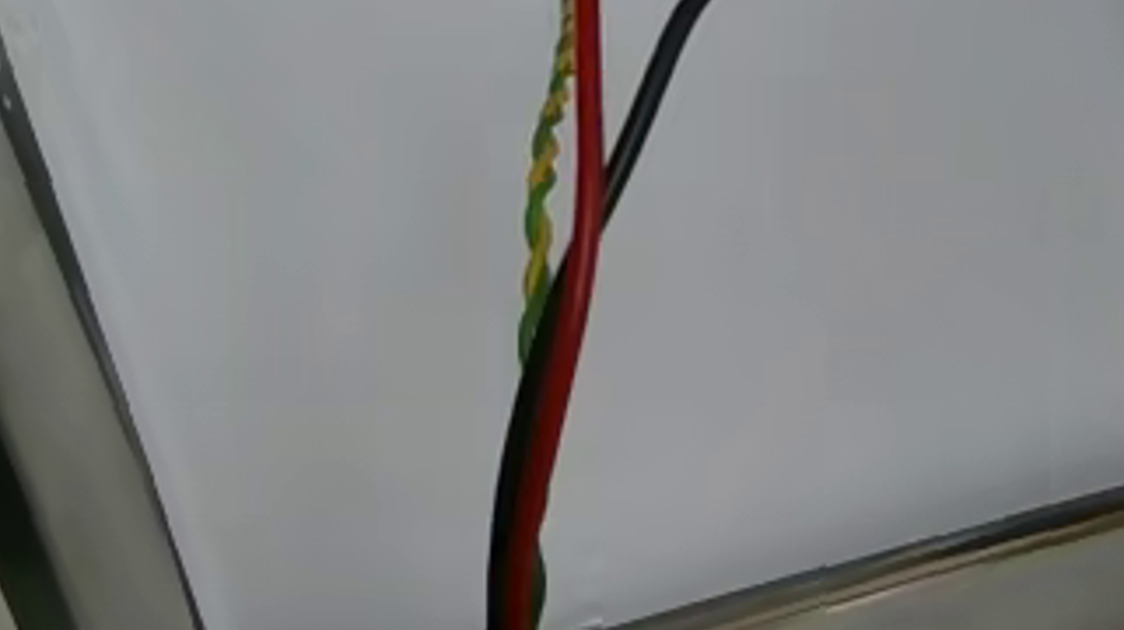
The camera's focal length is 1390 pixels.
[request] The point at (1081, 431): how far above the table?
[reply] Measured up from the table, the point at (1081, 431) is at 0.0 cm.
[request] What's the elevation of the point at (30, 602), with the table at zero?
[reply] Measured up from the table, the point at (30, 602) is at 3.3 cm.
